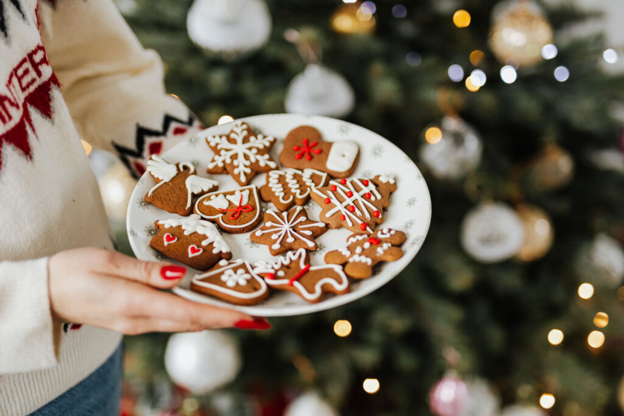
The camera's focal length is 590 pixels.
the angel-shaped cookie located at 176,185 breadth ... 0.059 metres
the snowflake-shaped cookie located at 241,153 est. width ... 0.058 metres
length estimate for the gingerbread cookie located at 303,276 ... 0.071 metres
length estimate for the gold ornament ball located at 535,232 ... 0.077 metres
